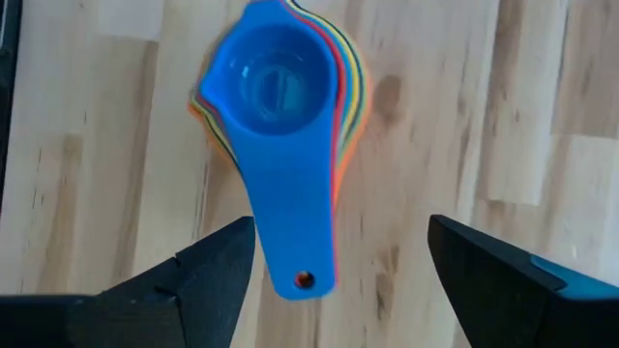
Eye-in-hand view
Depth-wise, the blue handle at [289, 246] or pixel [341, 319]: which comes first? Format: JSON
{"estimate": "blue handle at [289, 246]"}
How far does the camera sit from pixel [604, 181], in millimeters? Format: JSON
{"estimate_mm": 207}
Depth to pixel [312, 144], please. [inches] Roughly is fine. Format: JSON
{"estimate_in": 5}
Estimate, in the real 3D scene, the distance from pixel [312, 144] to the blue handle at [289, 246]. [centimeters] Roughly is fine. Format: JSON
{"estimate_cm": 5}
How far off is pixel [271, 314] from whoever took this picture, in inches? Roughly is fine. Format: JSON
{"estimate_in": 8}
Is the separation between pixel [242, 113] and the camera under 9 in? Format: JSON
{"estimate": true}
